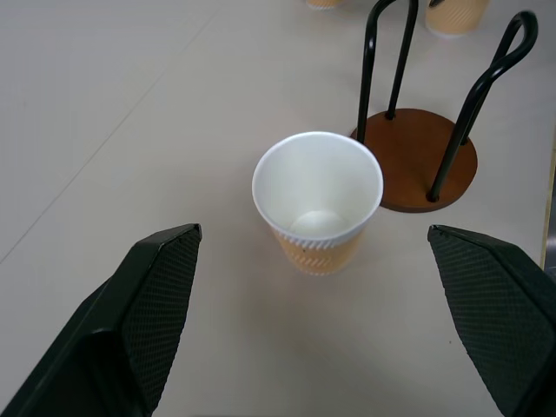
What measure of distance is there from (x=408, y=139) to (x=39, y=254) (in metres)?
0.32

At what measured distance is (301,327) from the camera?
0.22 meters

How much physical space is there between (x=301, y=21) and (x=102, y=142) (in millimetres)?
266

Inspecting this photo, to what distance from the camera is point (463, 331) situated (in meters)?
0.09

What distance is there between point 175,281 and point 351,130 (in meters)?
0.25

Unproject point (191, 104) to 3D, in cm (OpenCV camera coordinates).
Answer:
(-8.9, -10.9, 35.4)

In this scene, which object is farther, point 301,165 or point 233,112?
point 233,112

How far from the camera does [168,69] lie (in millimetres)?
391

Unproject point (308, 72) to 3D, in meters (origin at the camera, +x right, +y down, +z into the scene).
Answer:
(0.033, -0.144, 0.359)

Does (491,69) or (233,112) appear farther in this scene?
(233,112)

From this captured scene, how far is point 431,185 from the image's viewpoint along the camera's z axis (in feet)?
0.85

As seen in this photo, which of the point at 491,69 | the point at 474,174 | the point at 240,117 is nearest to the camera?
the point at 491,69

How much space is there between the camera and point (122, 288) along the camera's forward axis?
6.4 centimetres

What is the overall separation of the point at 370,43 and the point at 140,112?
255 mm

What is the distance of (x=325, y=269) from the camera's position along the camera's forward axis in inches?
8.98

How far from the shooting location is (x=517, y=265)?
6.8cm

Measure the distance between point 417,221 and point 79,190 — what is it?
0.966 feet

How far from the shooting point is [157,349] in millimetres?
72

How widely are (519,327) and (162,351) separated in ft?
0.24

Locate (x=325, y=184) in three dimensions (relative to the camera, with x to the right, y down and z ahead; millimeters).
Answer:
(32, -17, 234)

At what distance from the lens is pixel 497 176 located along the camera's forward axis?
269 millimetres

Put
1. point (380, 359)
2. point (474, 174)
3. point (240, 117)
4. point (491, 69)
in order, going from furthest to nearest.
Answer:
point (240, 117) > point (474, 174) > point (380, 359) > point (491, 69)

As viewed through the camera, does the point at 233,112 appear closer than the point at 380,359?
No
